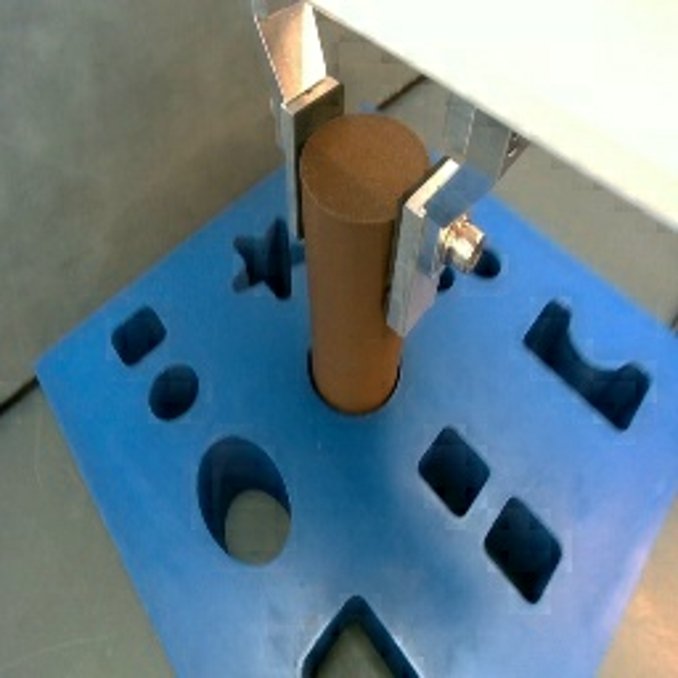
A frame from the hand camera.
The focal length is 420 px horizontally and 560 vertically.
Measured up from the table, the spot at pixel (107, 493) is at 5.2 cm.
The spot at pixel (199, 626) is 5.1 cm above the table.
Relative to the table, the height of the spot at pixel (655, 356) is 5.0 cm.
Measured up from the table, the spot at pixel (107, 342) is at 5.3 cm.
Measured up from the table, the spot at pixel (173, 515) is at 5.1 cm.
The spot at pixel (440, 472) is 2.6 cm above the table.
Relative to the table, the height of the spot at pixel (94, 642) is 0.0 cm.
